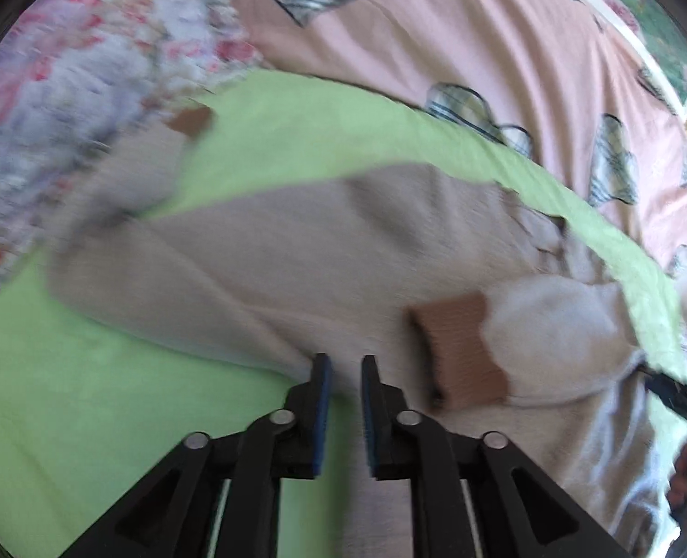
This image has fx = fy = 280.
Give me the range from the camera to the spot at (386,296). 18.7 centimetres
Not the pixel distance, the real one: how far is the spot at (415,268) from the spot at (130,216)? 21.4 centimetres
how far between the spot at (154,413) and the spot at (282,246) 13.3 centimetres
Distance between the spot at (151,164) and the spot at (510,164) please 43.5 centimetres
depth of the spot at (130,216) 16.2 centimetres
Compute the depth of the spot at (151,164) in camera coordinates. 16.2 centimetres
